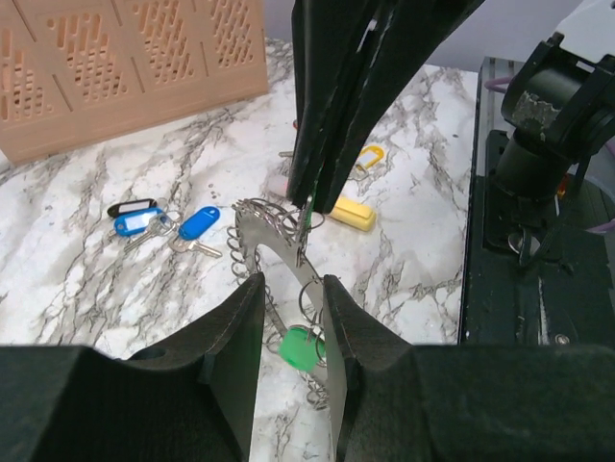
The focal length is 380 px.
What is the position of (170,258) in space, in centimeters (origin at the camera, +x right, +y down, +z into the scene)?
(-13.0, 2.1, 34.9)

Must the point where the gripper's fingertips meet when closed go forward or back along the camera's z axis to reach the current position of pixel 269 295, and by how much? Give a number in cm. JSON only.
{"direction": "forward", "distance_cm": 17.7}

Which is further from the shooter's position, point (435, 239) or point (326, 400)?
point (435, 239)

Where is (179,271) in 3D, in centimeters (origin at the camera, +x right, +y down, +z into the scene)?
(-11.9, 3.3, 34.0)

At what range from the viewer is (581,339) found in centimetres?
30.4

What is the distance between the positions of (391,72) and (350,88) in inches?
0.52

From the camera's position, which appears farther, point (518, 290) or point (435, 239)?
point (435, 239)

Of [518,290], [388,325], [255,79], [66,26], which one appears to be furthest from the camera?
[255,79]

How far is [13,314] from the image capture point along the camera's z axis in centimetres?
31.0

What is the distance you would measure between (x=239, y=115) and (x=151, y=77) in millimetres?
114

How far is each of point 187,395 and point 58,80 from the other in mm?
457

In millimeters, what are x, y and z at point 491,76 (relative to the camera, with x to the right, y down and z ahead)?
(276, -243, 570)

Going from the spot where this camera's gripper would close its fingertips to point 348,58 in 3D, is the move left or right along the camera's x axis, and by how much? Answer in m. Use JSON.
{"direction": "right", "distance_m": 0.017}

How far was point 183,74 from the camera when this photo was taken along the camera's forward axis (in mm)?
455

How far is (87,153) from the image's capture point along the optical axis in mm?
443

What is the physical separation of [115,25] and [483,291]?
447 millimetres

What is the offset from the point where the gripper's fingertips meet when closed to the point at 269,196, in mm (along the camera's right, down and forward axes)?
(-37, -60, 255)

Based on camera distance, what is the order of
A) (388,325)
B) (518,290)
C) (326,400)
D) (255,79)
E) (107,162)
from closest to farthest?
(326,400), (388,325), (518,290), (107,162), (255,79)

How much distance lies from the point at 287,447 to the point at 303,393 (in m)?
0.037

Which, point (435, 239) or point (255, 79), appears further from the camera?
point (255, 79)

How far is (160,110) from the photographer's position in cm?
47.0

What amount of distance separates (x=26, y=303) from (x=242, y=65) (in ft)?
1.183

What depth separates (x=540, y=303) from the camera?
0.325 metres

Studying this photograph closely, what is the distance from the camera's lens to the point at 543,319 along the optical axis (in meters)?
0.316

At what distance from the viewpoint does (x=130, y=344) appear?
0.295m

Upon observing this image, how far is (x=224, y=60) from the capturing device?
1.539 ft

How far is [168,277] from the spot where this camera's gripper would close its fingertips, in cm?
22.3
